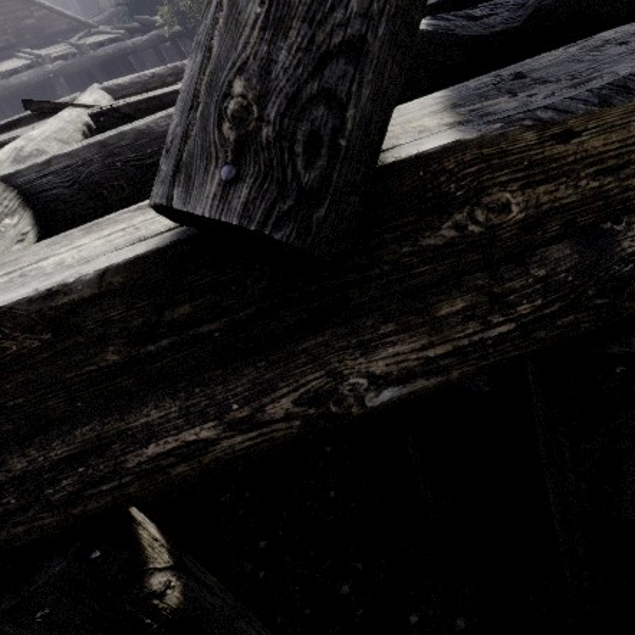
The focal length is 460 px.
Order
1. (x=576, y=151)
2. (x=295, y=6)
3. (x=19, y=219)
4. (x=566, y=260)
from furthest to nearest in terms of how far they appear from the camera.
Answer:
1. (x=19, y=219)
2. (x=566, y=260)
3. (x=576, y=151)
4. (x=295, y=6)

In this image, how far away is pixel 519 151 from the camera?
1.17m

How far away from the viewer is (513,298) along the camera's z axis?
1.34 meters

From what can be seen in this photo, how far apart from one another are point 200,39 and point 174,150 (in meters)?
0.23

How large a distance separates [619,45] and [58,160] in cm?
258

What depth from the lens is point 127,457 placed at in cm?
137

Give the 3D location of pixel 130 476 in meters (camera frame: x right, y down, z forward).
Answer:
(-0.55, 0.48, 1.40)

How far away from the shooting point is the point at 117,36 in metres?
24.0

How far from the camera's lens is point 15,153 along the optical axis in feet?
10.1

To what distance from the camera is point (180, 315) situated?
4.08ft

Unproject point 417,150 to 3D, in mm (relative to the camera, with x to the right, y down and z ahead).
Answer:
(248, -405, 1139)

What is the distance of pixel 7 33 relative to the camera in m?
23.0

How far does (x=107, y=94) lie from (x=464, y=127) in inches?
250

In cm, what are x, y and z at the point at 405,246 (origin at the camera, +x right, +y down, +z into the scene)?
(24, -19, 125)

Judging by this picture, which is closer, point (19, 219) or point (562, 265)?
point (562, 265)

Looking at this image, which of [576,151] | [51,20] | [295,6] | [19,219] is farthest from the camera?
[51,20]

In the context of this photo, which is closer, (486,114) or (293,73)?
(293,73)

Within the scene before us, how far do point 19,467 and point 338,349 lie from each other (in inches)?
38.5

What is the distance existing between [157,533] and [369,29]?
2.04 metres

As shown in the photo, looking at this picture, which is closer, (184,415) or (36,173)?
(184,415)

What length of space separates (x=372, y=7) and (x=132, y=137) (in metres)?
2.01

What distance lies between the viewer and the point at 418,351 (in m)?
1.35

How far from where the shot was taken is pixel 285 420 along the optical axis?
1393 millimetres
